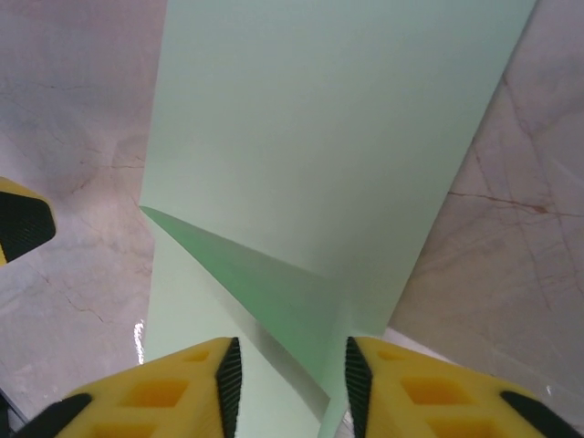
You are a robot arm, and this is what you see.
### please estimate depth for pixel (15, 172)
196 mm.

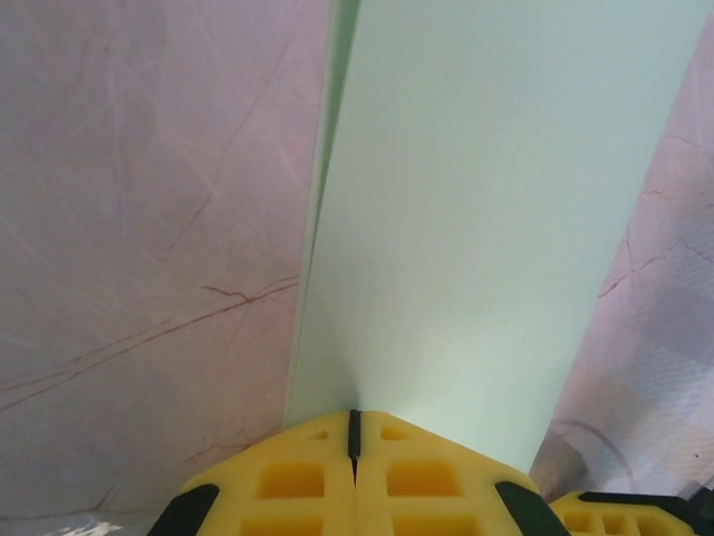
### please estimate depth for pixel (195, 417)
72 mm.

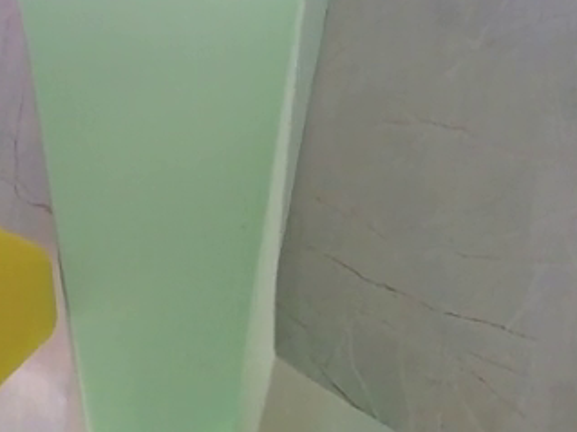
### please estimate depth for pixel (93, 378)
168 mm.

